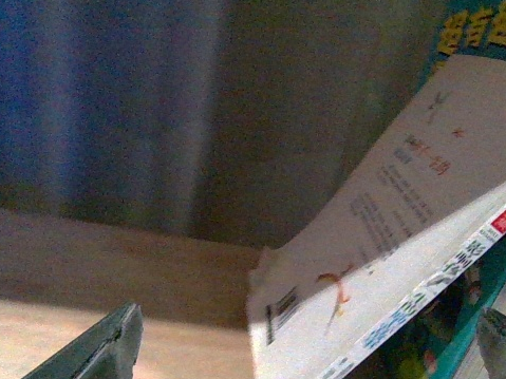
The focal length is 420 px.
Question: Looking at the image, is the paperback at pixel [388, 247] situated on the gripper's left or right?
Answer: I'd say right.

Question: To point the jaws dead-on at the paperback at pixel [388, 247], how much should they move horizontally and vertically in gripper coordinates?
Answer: It's 4.8 centimetres right and 3.9 centimetres down in the gripper's frame.

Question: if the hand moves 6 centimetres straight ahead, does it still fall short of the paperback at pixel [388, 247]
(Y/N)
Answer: Y

